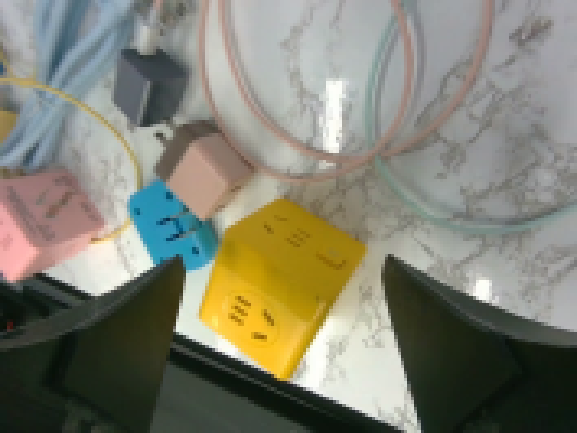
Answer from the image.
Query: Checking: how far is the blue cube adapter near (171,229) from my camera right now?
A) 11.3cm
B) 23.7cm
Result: B
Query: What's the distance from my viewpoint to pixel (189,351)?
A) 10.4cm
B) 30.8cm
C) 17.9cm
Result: B
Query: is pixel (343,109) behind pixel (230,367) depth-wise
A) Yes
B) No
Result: B
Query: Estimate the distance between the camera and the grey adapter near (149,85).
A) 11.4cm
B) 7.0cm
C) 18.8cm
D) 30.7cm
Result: C
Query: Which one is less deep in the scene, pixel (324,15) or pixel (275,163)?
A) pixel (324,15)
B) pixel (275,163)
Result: A
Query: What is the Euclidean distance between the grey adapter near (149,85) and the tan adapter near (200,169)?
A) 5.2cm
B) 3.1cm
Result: A
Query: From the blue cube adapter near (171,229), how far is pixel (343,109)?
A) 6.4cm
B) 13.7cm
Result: B
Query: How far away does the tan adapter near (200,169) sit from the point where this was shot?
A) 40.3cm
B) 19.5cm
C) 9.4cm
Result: B
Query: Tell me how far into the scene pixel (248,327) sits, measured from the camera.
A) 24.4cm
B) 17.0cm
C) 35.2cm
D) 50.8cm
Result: B
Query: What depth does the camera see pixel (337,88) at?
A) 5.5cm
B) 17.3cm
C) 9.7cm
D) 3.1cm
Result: B
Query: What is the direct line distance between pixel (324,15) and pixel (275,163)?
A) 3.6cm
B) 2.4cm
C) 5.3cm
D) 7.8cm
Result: D
